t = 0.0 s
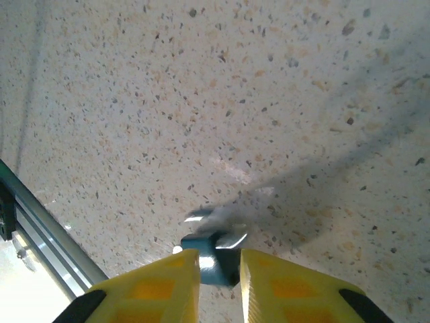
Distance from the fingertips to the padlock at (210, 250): 2 centimetres.
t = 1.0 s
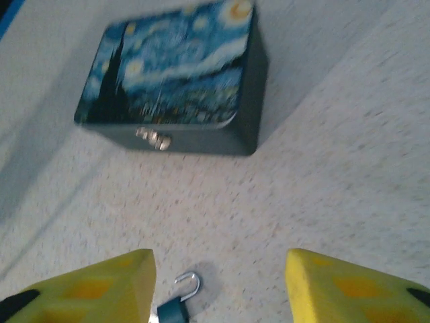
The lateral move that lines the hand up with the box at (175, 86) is 4 centimetres to the left.
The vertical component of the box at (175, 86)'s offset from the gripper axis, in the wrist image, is 3 centimetres up.
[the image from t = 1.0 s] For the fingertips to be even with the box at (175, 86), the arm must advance 16 centimetres.
